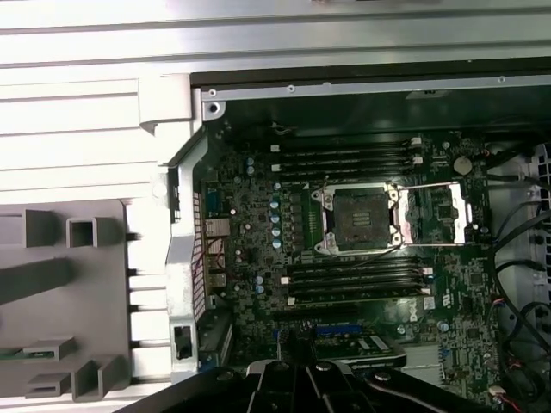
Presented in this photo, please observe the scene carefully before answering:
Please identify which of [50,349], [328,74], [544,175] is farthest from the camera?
[544,175]

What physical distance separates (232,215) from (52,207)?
202 millimetres

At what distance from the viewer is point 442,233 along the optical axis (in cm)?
36.7

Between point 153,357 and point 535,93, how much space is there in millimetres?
426

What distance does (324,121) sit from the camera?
12.10 inches

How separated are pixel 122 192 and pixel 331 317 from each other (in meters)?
0.267

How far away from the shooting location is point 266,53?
38.4 centimetres

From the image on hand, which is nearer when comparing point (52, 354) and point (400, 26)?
point (52, 354)

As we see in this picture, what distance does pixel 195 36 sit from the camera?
38.4 cm

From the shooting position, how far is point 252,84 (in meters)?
0.214

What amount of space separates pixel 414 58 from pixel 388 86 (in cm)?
21.1

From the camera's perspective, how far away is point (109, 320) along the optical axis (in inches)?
14.56

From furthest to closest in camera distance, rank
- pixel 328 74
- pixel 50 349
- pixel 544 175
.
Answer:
pixel 544 175, pixel 50 349, pixel 328 74

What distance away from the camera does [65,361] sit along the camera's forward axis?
367mm

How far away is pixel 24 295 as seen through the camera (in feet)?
1.006

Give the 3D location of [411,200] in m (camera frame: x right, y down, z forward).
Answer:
(0.148, -0.012, 0.367)

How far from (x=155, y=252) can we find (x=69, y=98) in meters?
0.200

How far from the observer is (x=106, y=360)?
365 millimetres

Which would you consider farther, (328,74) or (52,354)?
(52,354)

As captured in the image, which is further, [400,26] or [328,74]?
[400,26]

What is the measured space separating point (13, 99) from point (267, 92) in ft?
1.109

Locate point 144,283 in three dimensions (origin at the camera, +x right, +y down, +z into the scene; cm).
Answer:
(-14.4, 8.0, 37.7)

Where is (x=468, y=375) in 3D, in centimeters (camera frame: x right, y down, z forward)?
(20.9, 17.7, 36.3)
